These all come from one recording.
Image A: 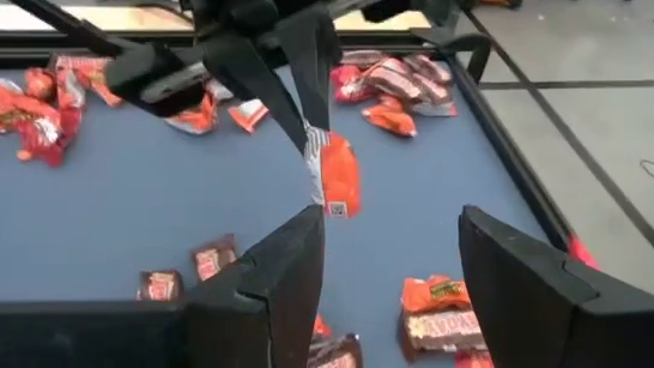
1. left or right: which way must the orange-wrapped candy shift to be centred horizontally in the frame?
left
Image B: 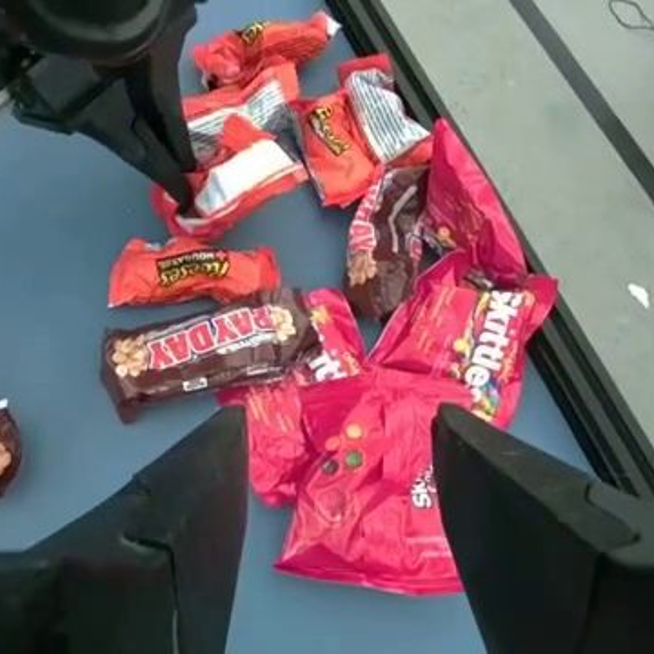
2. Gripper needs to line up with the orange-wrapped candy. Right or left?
left
